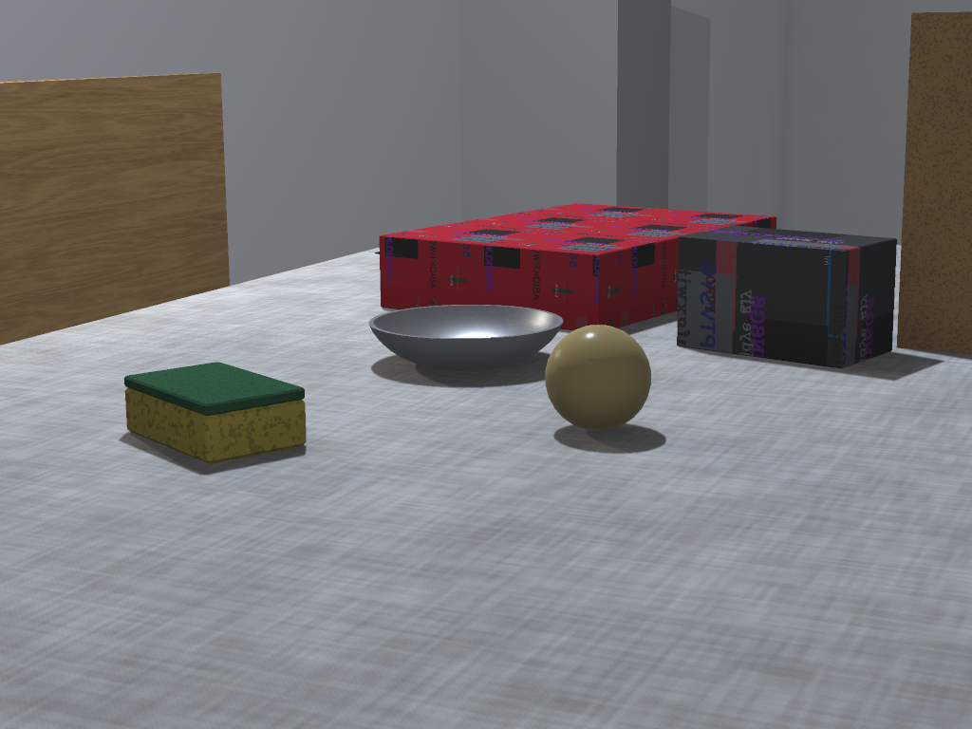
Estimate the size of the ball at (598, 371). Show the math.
True size ≈ 5.5 cm
Opposite edges: (598, 325), (598, 430)
Size in the image = 430 − 325 = 105 px
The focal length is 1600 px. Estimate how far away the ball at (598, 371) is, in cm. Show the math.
Depth = focal length × true size / size in the image = 1600 × 5.5 / 105 = 83.8 cm
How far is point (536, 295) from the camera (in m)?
1.16
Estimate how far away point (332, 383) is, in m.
0.98
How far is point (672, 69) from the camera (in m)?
5.18
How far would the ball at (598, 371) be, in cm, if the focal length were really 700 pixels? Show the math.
Depth = focal length × true size / size in the image = 700 × 5.5 / 105 = 36.7 cm
